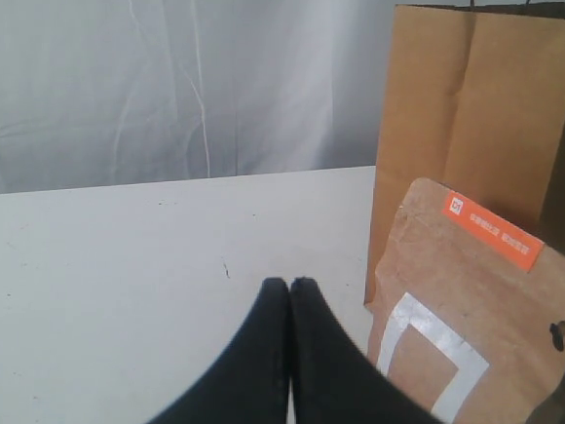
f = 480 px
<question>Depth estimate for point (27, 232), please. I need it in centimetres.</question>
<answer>58.3 cm</answer>
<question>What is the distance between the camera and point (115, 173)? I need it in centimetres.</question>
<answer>80.0 cm</answer>
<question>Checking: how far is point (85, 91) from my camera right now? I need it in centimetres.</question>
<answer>72.8 cm</answer>
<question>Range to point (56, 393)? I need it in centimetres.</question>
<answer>36.4 cm</answer>
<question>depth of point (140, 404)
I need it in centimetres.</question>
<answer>35.6 cm</answer>
